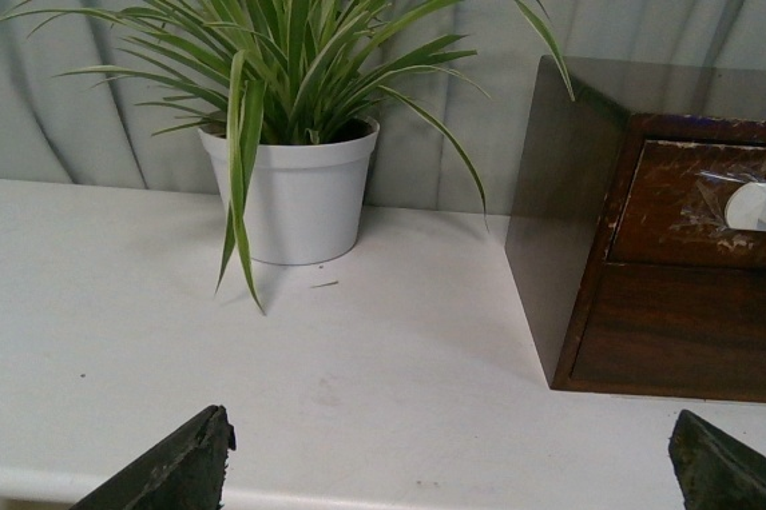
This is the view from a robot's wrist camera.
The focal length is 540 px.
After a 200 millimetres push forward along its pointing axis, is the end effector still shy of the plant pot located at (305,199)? Yes.
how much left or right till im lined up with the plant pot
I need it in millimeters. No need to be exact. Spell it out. Left: ninety-six millimetres.
